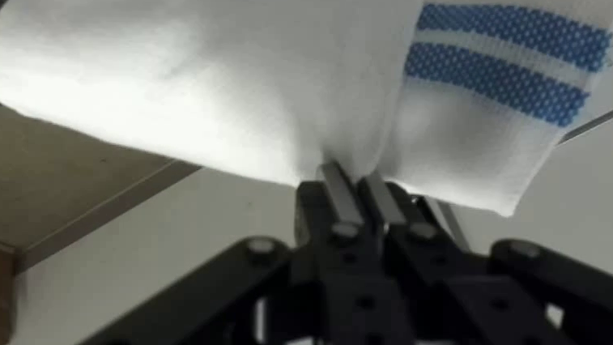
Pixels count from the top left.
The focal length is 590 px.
Operator: How far is the spot at 367,223 from me, looking through this camera? No need to be exact.
Robot: 145 millimeters.
Operator: Is the spot at 42,332 set back farther from the camera than the spot at 549,177?
Robot: Yes.
Operator: Depth reading at the spot at 492,230? No need to be exact.
Robot: 1344 millimeters.
Operator: Estimate how far from the lens the spot at 496,302 is. No need to be exact.
Robot: 105 millimeters.
Operator: Let me check the distance from the spot at 496,302 to the spot at 492,230. No need to be exact.
Robot: 1295 millimeters.
Operator: What's the distance to the spot at 501,11 from the camera position? No need to be exact.
Robot: 162 millimeters.
